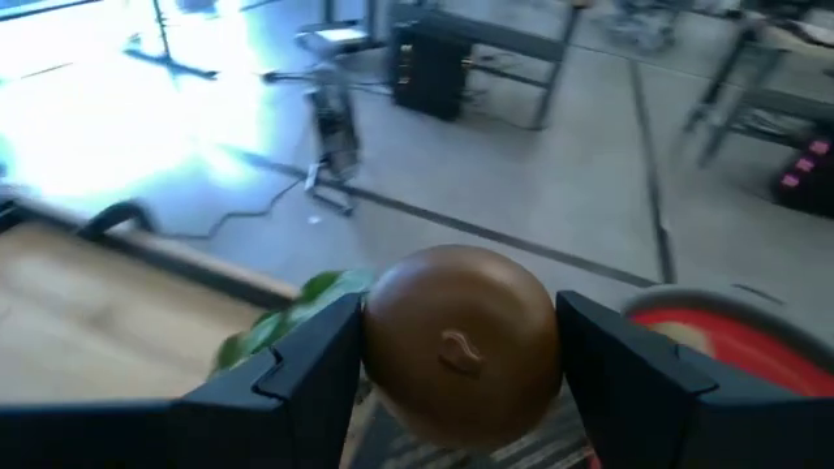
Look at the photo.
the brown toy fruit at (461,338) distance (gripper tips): 2.8 centimetres.
